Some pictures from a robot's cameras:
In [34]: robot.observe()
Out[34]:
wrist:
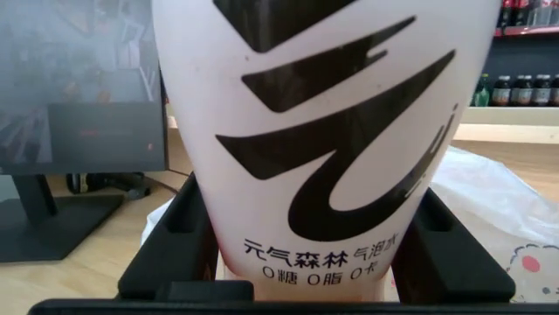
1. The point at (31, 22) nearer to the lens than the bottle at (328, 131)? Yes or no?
no
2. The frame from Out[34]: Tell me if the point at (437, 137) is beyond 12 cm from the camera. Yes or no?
no
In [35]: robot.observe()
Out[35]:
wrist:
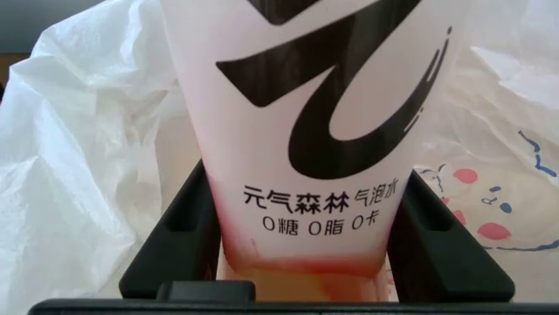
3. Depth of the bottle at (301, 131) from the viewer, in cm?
5.5 cm
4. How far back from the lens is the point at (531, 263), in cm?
15.2 cm
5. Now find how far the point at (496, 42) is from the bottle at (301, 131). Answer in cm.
15.7 cm
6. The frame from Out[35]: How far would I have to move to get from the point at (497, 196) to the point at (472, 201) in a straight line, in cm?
1.7 cm
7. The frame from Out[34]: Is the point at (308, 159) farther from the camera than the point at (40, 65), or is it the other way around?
the point at (40, 65)
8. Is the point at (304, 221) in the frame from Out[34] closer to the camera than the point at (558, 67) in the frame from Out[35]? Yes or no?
yes
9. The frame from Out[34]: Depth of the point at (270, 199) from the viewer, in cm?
6.2 cm
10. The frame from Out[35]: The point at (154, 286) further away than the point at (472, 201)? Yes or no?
no
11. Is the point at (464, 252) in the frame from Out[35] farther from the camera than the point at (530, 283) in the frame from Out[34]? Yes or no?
no
